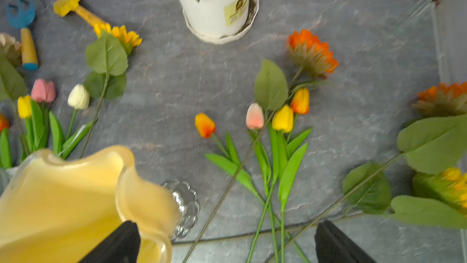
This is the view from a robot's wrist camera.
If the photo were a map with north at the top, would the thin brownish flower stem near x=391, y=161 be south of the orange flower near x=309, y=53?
yes

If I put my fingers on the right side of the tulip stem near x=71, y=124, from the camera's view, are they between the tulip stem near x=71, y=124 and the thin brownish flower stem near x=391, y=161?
yes

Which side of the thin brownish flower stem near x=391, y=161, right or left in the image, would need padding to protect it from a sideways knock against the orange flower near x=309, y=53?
left

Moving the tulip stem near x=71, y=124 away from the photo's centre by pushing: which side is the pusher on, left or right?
right

